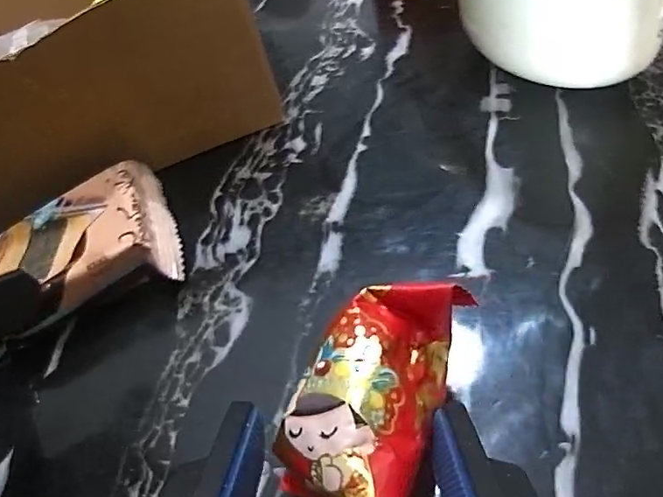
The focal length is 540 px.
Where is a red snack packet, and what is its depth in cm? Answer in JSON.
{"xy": [352, 438], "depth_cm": 10.1}
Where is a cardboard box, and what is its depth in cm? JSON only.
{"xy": [157, 75], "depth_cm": 19.2}
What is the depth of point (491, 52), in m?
0.216
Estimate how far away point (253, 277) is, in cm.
18.5
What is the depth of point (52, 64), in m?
0.168
